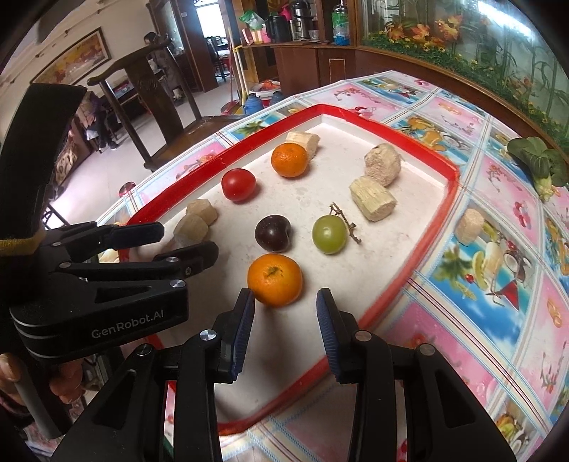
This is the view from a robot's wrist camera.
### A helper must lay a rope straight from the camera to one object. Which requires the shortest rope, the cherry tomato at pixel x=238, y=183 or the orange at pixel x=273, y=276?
the orange

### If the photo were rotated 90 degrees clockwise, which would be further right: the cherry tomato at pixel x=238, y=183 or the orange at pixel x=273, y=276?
the cherry tomato

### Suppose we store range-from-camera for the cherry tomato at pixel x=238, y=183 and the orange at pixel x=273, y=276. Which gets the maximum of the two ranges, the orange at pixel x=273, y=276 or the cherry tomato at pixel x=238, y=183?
the cherry tomato

